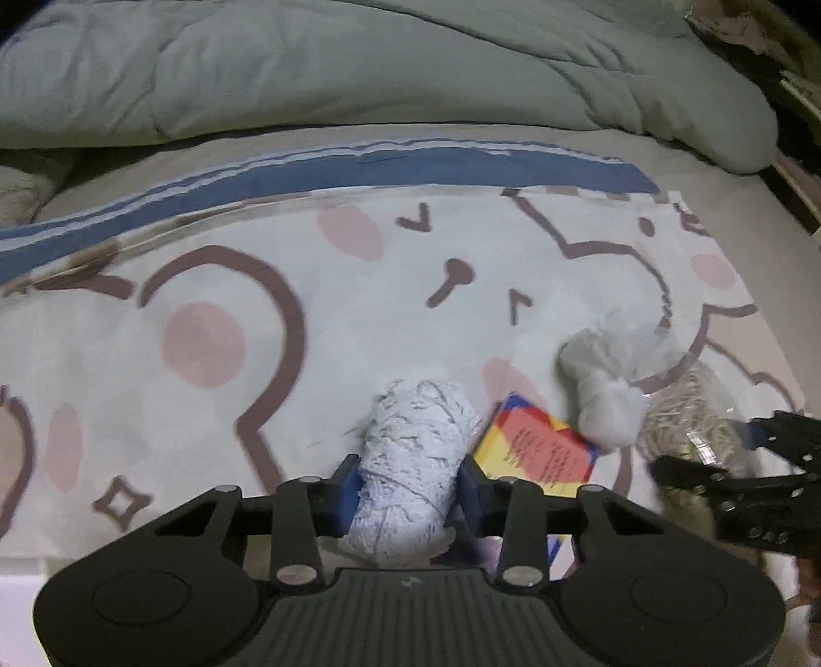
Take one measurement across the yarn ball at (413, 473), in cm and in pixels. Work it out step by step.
Real size ≈ 3.5 cm
Edges: (360, 461), (455, 483)
Size in the image = sqrt((455 - 360)^2 + (483 - 461)^2) = 98 px
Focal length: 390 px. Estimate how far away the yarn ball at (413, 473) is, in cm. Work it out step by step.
Distance = focal length * real size / size in the image = 390 * 3.5 / 98 = 13.9 cm
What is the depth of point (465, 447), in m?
0.15
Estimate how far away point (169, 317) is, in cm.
17.1
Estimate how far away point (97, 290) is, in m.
0.17
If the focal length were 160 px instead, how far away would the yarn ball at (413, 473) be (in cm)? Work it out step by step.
Distance = focal length * real size / size in the image = 160 * 3.5 / 98 = 5.7 cm
